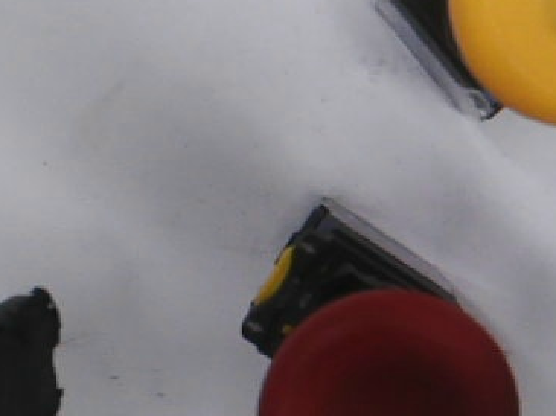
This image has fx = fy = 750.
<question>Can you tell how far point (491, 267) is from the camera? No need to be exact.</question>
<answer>18 cm</answer>
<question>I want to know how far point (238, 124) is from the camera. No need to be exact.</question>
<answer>18 cm</answer>
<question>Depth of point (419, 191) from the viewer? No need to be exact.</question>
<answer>18 cm</answer>
